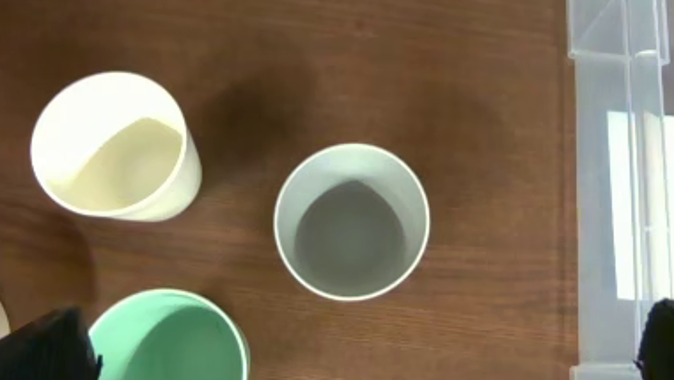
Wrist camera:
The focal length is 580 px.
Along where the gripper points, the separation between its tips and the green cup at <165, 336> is 17.4cm.
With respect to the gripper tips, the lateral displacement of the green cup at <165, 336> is 12.1cm left.
